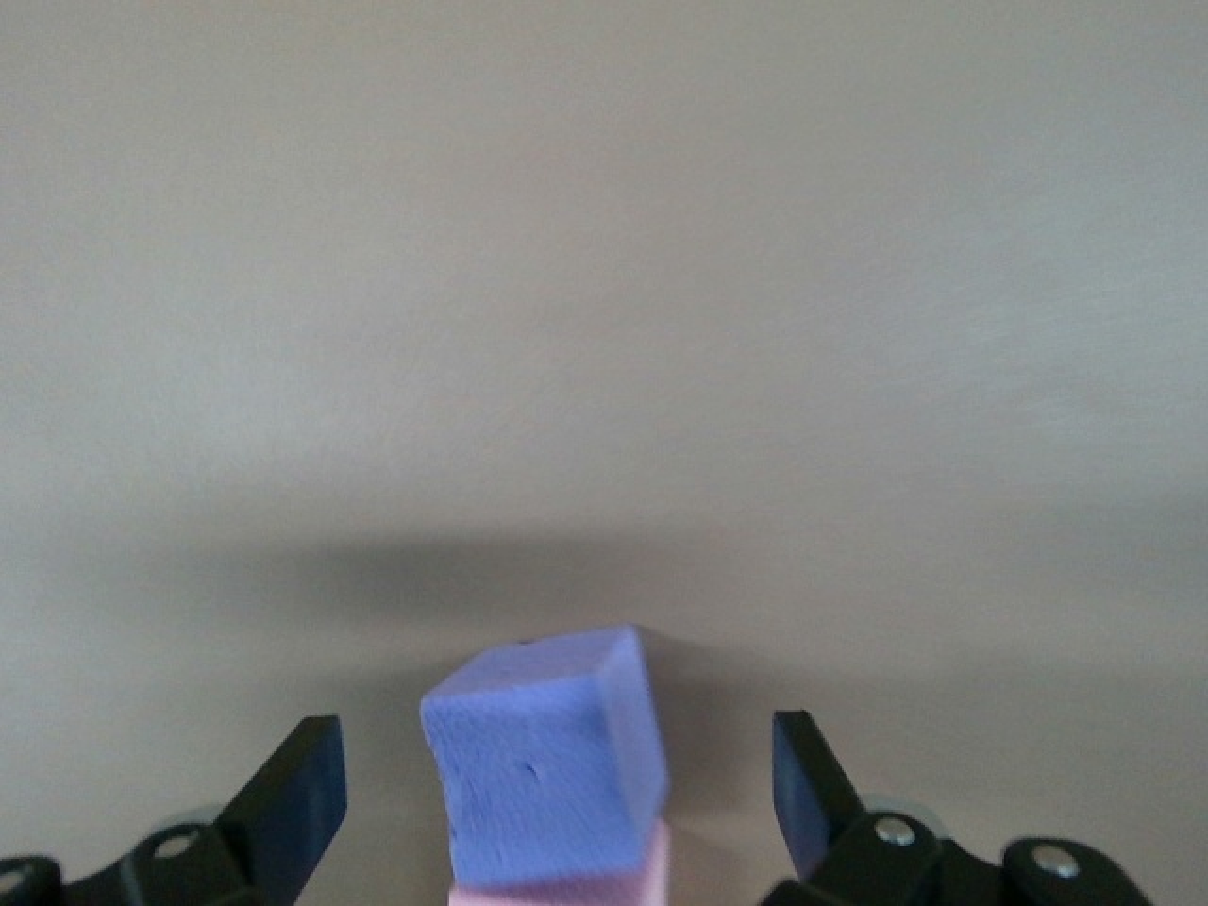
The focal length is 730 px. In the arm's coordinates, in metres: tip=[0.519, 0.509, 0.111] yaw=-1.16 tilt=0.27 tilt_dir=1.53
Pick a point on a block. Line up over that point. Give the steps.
Block: pixel (542, 727)
Going straight down, the gripper lands at: (592, 684)
Error right in the image ≈ -0.012 m
Error up in the image ≈ -0.011 m
Image right, in the arm's axes = (cos(yaw), sin(yaw)) = (cos(-1.16), sin(-1.16)) = (0.399, -0.917)
Image up, in the arm's axes = (-sin(yaw), cos(yaw)) = (0.917, 0.399)
Move = error right × image right + error up × image up = -0.012 × (0.399, -0.917) + (-0.011) × (0.917, 0.399) = (-0.015, 0.007) m
Goal = tip + move = (0.519, 0.509) + (-0.015, 0.007) = (0.504, 0.516) m
Length of the move = √((-0.015)² + 0.007²) = 0.017 m
Lined up already (within 0.02 m)? 0.017 < 0.02, so yes
